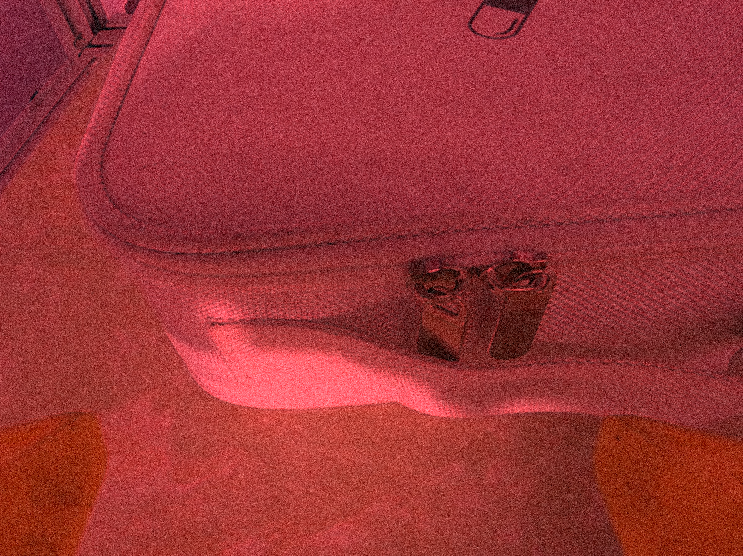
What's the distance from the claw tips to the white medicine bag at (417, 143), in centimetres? 6.1 centimeters, roughly.
